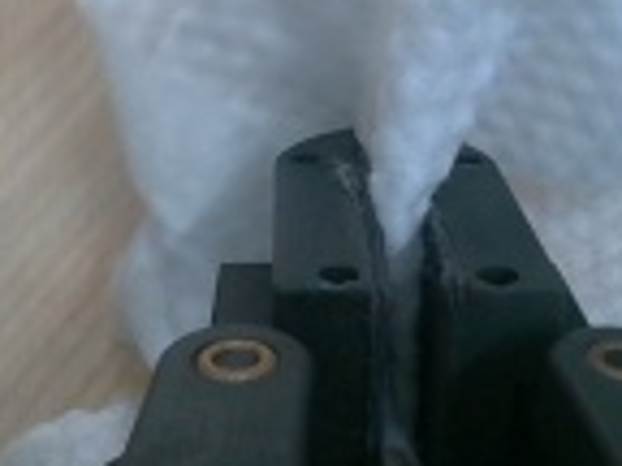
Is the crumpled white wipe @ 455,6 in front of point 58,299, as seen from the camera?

Yes

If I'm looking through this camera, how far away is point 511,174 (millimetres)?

106 mm

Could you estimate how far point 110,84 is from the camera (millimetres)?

112 mm

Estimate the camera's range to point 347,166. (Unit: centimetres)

9.9 cm

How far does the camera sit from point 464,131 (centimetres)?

9.9 cm

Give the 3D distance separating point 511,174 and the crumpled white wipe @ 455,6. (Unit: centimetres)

2.2 cm

